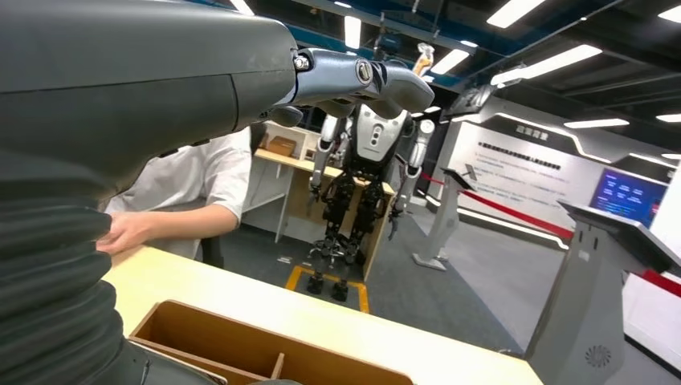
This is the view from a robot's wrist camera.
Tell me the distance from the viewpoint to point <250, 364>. approximately 22.9 centimetres
